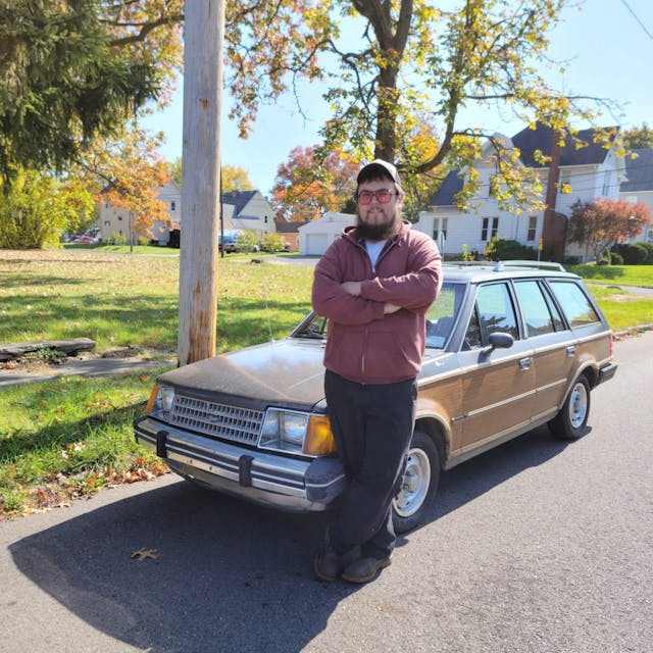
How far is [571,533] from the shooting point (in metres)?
3.70

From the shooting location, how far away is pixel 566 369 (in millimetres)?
5246

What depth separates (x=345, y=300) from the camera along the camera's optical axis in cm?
293

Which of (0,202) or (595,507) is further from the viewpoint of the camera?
(0,202)

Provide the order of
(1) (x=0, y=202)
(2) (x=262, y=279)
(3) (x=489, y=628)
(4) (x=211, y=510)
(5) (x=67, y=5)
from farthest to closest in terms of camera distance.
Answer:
(1) (x=0, y=202) → (2) (x=262, y=279) → (5) (x=67, y=5) → (4) (x=211, y=510) → (3) (x=489, y=628)

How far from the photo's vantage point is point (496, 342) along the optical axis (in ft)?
13.4

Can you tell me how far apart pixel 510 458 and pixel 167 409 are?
312 cm

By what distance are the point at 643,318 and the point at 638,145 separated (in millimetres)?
66805

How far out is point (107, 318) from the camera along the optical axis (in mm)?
10125

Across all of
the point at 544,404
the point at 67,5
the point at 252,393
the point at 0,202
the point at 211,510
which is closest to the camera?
the point at 252,393

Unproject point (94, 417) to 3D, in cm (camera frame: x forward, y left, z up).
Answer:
(525, 217, -85)

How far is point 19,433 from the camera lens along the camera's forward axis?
4.75m

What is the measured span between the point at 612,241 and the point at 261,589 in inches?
1454

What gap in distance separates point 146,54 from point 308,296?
773 centimetres

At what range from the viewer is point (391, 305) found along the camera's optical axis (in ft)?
9.52

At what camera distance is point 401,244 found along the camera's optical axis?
3.08 metres

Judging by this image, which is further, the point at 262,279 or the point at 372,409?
the point at 262,279

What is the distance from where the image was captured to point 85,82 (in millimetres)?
12336

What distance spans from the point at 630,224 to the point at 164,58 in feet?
92.1

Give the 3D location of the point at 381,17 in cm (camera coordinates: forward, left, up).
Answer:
(1259, -122, 692)

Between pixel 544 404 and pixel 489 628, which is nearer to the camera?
pixel 489 628

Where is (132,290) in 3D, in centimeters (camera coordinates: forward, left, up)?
(1501, 519, 97)

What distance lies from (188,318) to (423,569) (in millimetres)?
3110
